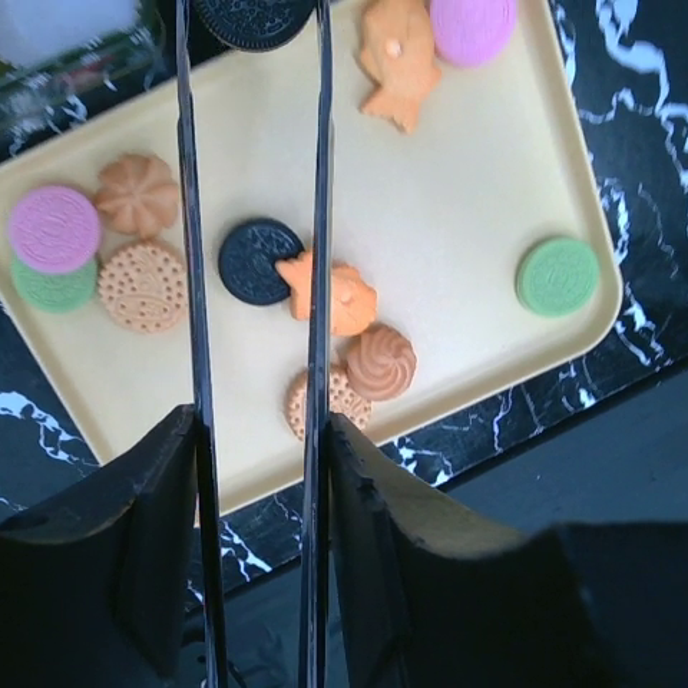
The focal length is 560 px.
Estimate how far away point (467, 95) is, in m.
0.286
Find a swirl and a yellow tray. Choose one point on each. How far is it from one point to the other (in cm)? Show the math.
Swirl: pixel (379, 357), depth ≈ 30.0 cm
Yellow tray: pixel (439, 208), depth ≈ 30.0 cm
Difference across the image ≈ 8.7 cm
Depth difference = 30.0 − 30.0 = 0.0 cm
Distance = √(difference across the image² + depth difference²) = √(8.7² + 0.0²) = 8.7 cm
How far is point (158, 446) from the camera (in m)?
0.110
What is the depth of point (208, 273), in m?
0.300
